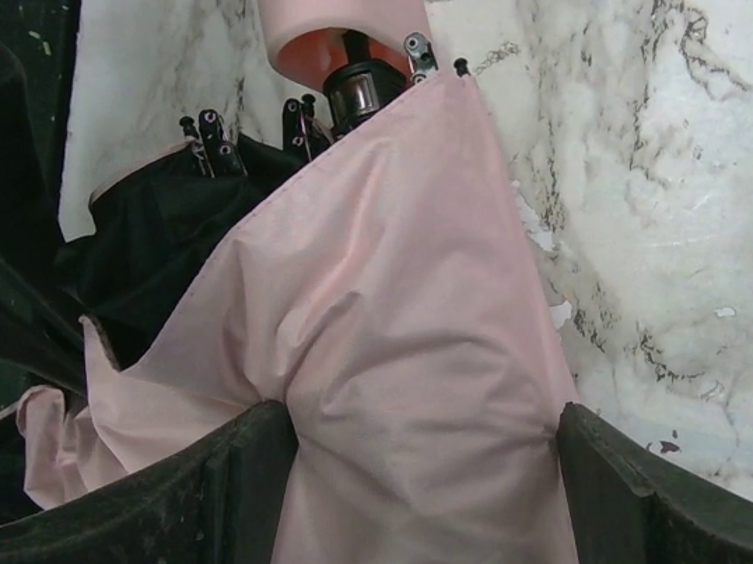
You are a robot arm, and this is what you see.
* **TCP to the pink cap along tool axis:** 6.6 cm.
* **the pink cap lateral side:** Left.
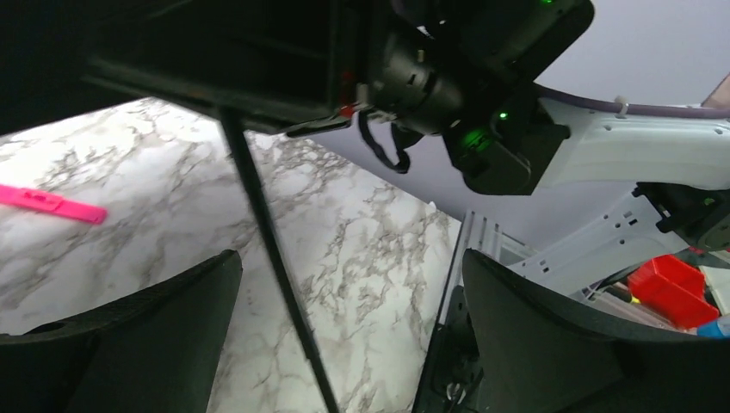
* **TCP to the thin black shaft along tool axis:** 4.5 cm.
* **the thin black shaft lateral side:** Left.
